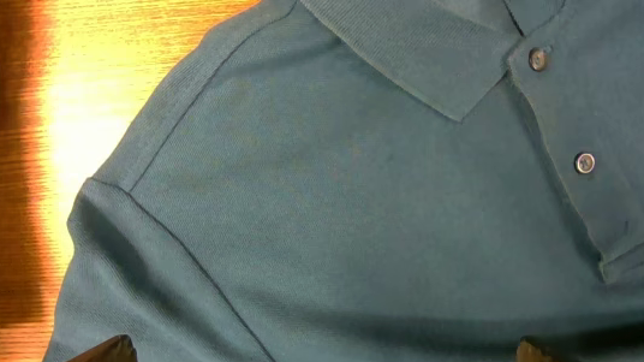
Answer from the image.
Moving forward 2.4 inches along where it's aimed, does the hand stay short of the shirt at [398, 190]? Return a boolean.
true
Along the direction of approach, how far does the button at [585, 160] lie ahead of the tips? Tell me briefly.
4.4 inches more.
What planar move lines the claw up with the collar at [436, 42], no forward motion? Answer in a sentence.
That's 2.1 inches right and 2.6 inches up.
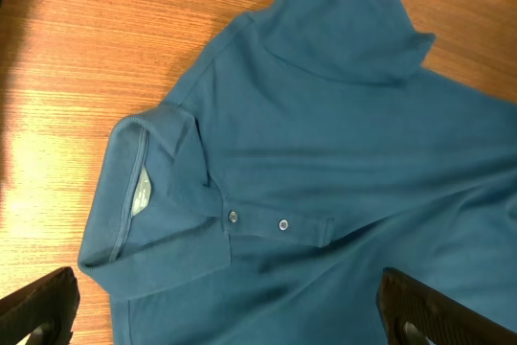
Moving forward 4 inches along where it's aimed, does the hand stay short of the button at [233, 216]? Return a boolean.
true
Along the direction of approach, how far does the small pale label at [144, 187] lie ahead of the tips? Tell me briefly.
7.5 inches more.
